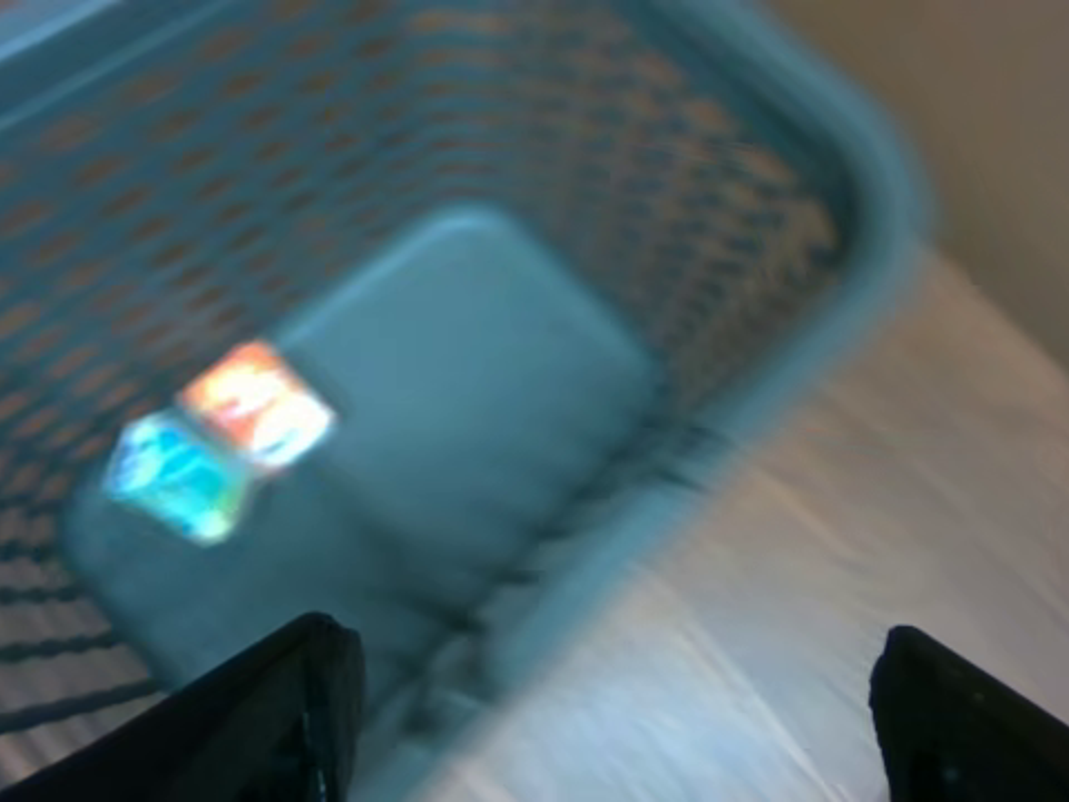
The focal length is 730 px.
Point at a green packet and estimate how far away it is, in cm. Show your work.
Pixel: (172, 477)
Opposite edges: (158, 519), (200, 439)
Apparent size = √((200 − 158)² + (519 − 439)²) = 90 px
Actual size ≈ 5.5 cm
Distance from the camera = focal length × actual size / apparent size = 730 × 5.5 / 90 = 44.6 cm
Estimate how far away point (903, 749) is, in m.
0.088
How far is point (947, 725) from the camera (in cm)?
7.7
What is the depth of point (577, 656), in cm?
47.8
